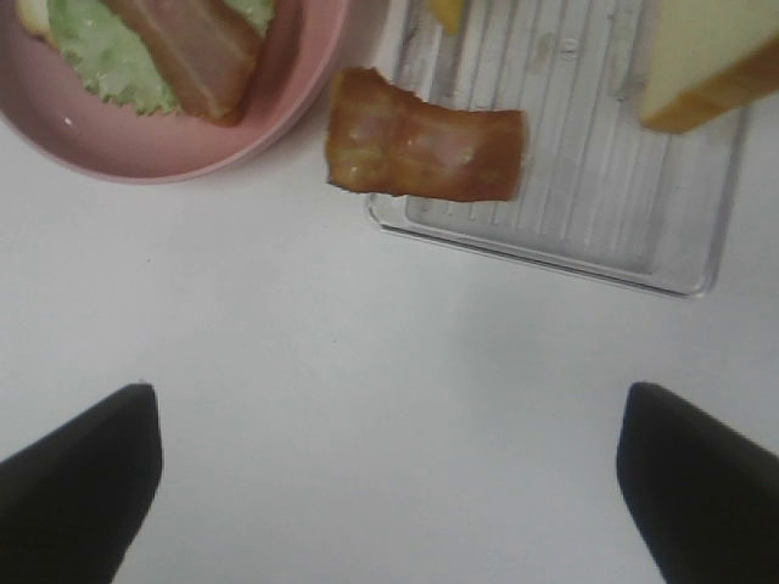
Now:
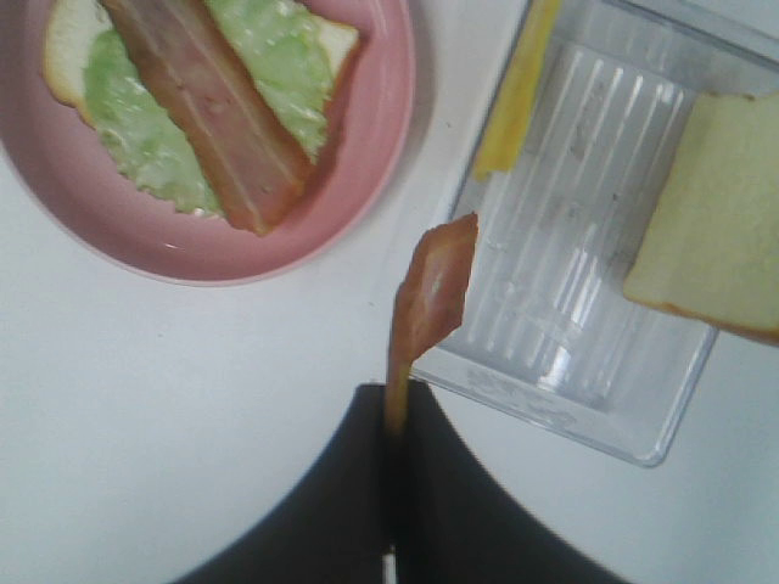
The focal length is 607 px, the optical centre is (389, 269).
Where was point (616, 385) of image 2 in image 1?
[658, 240]
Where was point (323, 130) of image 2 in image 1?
[267, 3]
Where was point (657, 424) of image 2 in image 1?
[722, 280]
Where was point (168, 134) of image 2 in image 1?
[123, 39]
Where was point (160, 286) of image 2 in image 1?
[146, 213]
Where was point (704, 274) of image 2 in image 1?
[710, 34]
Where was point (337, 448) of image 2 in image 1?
on the gripper
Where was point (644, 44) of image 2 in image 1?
out of view
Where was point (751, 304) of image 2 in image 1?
[759, 21]
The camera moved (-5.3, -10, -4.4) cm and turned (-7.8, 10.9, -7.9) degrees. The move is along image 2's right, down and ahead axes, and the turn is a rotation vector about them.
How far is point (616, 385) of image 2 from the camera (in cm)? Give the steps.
Same point in image 1: (658, 240)
Lens distortion: small
With the camera's turn undone = (658, 240) rotated by (7.8, -10.9, 7.9) degrees = (538, 189)
Disparity in y = 189 - 385 = -196 px
Pixels from centre = 189 - 269 = -80 px
Depth = (focal length × move down - pixels from centre × move ahead) / disparity = (607 × (-10) - (-80) × (-4.4)) / (-196) = (-6070 - 352) / (-196) = -6422 / (-196) = 32.8 cm
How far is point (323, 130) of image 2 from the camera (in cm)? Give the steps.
Same point in image 1: (267, 3)
Lens distortion: small
With the camera's turn undone = (267, 3) rotated by (7.8, -10.9, 7.9) degrees = (176, -146)
Disparity in y = -146 - 130 = -276 px
Pixels from centre = -146 - 269 = -415 px
Depth = (focal length × move down - pixels from centre × move ahead) / disparity = (607 × (-10) - (-415) × (-4.4)) / (-276) = (-6070 - 1826) / (-276) = -7896 / (-276) = 28.6 cm
